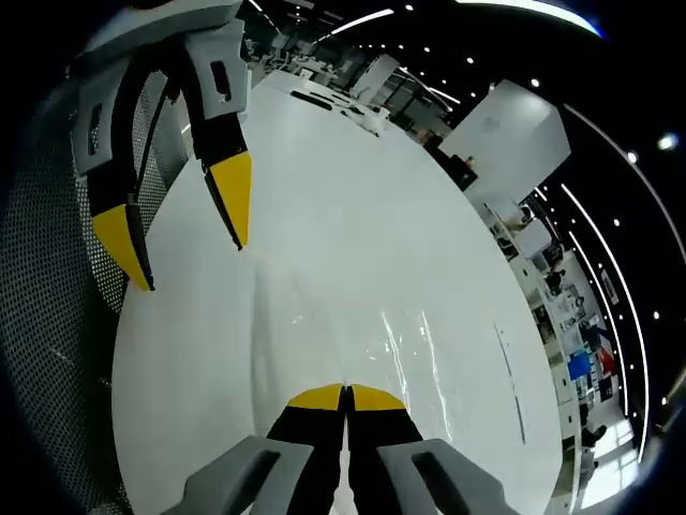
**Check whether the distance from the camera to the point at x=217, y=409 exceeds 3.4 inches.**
yes

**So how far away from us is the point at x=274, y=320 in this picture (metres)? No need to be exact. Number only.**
0.17

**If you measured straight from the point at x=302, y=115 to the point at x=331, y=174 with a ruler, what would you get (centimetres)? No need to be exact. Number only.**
30

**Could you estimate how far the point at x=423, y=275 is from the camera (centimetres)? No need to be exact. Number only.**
33

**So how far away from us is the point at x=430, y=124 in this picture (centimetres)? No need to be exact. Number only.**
413

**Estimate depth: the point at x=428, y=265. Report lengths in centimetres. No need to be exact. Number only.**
36

